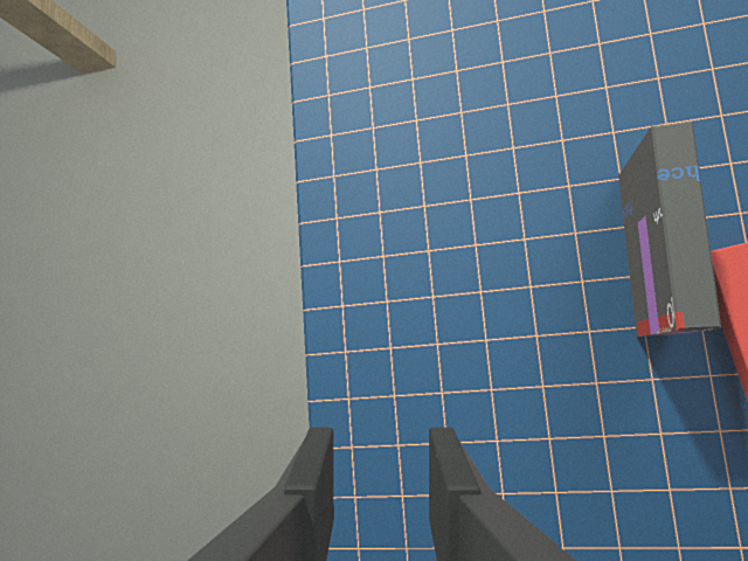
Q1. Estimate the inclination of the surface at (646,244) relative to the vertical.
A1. 0°

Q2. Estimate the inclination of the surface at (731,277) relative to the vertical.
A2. 90°

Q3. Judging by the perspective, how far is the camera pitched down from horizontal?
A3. 75°

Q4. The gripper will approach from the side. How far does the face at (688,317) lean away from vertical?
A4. 90°

